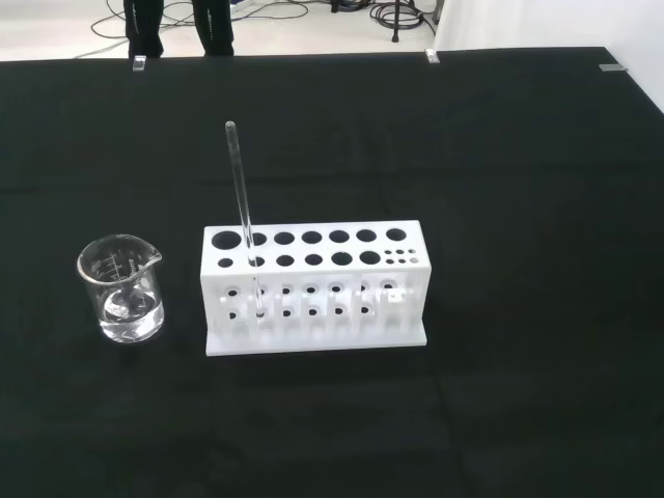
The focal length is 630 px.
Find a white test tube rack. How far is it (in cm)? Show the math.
Position in the image: (344, 285)
Endpoints: (202, 291), (428, 284)
Size in the image = √((428 − 202)² + (291 − 284)²) = 226 px
Actual size ≈ 22.6 cm
Depth = focal length × actual size ÷ size in the image = 630 × 22.6 ÷ 226 = 63.0 cm
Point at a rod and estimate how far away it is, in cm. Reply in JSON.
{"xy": [231, 130], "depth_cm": 51.5}
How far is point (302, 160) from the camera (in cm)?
89.5
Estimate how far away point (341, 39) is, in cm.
268.3
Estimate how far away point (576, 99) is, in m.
1.04
